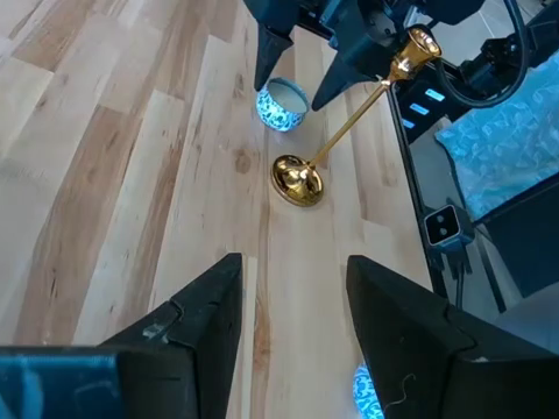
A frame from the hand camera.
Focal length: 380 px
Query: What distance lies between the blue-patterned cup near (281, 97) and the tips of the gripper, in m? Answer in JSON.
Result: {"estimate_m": 0.378}
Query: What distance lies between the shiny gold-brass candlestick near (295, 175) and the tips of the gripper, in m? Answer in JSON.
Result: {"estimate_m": 0.316}
